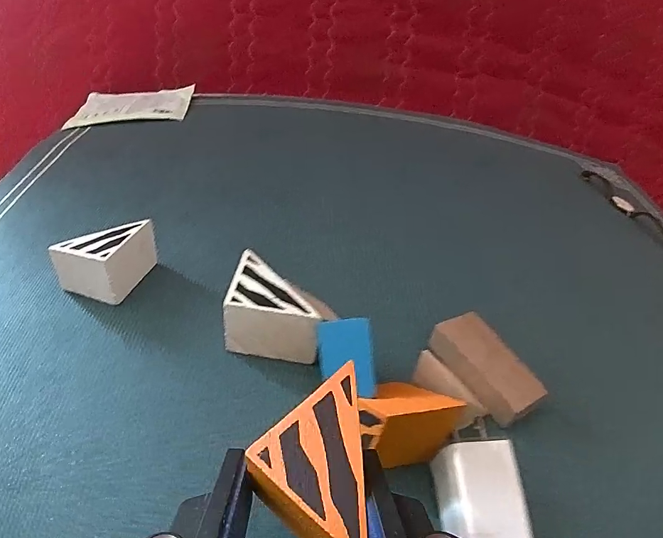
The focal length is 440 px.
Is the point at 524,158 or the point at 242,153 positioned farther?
the point at 524,158

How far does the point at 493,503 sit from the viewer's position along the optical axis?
0.13 m

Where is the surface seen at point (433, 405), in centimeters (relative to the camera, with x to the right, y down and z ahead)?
(3.5, 4.5, 14.0)

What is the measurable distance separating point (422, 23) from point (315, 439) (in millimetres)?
560

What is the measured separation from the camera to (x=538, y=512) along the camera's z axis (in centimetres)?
14.8

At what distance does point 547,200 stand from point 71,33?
63.1cm

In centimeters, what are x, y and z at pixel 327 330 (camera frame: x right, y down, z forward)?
(-0.2, 2.4, 17.2)

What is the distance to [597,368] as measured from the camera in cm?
22.2

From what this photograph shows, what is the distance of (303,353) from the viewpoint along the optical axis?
192mm

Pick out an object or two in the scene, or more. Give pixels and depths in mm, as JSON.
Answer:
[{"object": "orange striped wedge", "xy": [318, 473], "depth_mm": 93}, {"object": "green worktop", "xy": [20, 416], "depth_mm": 150}]

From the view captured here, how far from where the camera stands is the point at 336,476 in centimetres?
9.2

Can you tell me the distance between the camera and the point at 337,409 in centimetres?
10.7

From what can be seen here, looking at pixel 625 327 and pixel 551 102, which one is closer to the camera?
pixel 625 327

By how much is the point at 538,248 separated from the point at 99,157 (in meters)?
0.39

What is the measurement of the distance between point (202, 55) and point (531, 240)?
0.45 metres

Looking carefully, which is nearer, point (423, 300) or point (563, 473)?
point (563, 473)

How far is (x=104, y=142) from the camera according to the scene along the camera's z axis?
0.39 metres

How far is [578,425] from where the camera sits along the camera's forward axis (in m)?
0.19
